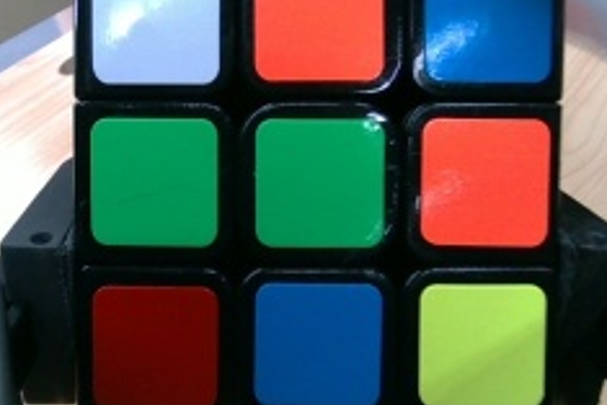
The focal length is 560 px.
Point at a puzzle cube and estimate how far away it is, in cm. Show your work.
Position in the image: (316, 179)
Opposite edges: (77, 176), (557, 181)
Apparent size = sqrt((557 - 77)^2 + (181 - 176)^2) = 480 px
Physical size ≈ 6.2 cm
Distance from the camera = focal length * physical size / apparent size = 560 * 6.2 / 480 = 7.2 cm
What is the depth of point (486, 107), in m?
0.07
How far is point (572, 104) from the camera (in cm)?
29.3
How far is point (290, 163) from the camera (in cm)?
7.2
